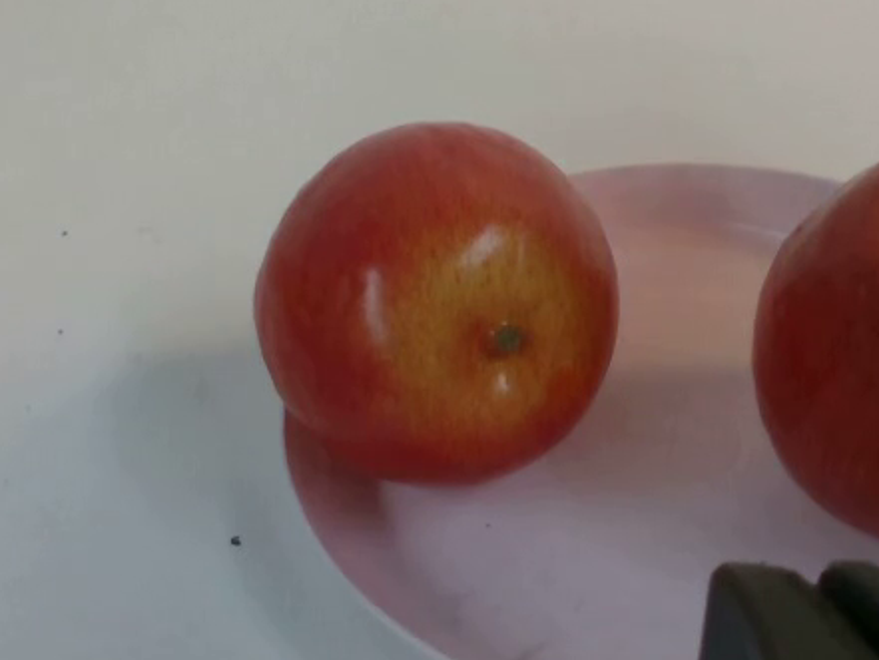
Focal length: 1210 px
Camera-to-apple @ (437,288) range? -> About 223 mm.
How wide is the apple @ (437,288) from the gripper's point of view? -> About 73 mm.
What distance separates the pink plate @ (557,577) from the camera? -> About 269 mm.
